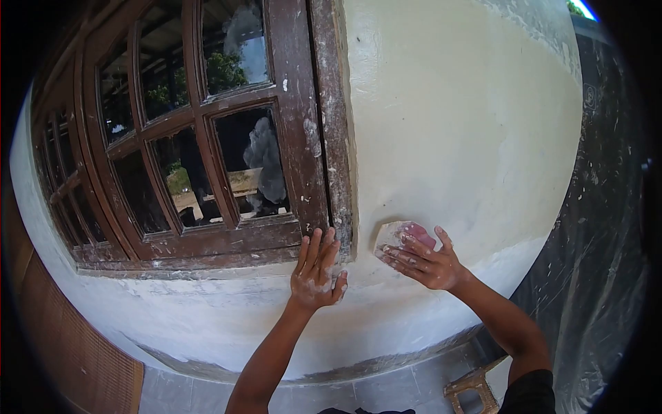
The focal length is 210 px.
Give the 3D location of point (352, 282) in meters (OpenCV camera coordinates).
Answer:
(0.048, 0.151, 0.440)

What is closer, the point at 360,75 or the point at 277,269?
the point at 360,75

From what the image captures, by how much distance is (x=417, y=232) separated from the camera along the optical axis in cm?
31.6

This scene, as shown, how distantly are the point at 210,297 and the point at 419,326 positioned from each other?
69.8 centimetres

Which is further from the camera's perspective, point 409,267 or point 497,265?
point 497,265

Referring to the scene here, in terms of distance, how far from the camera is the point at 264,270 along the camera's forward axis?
1.332ft

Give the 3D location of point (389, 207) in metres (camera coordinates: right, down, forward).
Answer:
(0.098, -0.008, 0.345)

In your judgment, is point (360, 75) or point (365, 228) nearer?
point (360, 75)

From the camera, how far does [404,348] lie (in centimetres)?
79.3

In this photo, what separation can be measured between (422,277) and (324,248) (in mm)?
175

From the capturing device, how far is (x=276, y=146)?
31.3 cm

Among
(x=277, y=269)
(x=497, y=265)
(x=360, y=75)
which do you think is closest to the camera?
(x=360, y=75)

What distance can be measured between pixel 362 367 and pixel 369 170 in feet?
3.444

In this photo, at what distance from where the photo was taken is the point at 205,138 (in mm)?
273

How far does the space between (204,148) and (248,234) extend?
0.176 meters

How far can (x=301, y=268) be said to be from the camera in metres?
0.369

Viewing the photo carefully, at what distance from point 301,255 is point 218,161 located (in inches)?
8.52

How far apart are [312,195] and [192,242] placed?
0.892 ft

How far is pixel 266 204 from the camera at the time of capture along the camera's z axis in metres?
0.365

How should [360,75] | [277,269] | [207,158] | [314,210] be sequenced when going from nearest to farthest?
1. [360,75]
2. [207,158]
3. [314,210]
4. [277,269]

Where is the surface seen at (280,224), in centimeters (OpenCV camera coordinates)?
(-9.1, 2.1, 37.6)

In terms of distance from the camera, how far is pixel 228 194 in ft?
1.111

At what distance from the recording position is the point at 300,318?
1.169 feet
